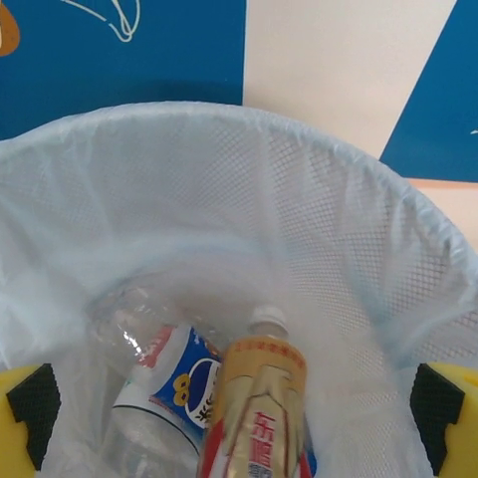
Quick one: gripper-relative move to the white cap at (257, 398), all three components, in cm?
1.7 right / 11.8 down / 10.2 forward
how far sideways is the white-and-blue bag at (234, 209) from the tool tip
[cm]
0.3 right
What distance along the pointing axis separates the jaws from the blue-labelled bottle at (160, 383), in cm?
13.3
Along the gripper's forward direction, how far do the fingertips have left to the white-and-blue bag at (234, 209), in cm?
15.4
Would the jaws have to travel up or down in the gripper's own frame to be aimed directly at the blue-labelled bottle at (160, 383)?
down
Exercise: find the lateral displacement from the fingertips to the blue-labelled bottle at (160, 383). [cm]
4.8 left
